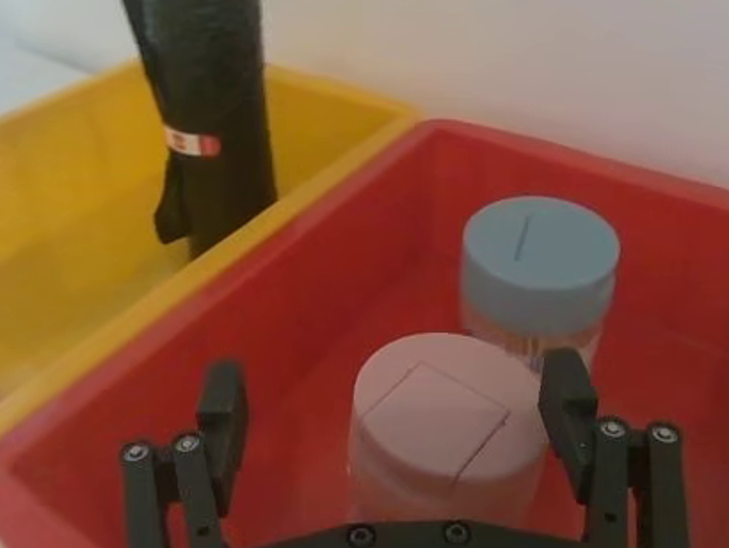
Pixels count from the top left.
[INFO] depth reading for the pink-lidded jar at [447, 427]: 6.7 inches
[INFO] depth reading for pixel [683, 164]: 12.0 inches
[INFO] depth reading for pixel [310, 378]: 11.4 inches
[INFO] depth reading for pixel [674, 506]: 5.3 inches
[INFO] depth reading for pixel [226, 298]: 9.1 inches
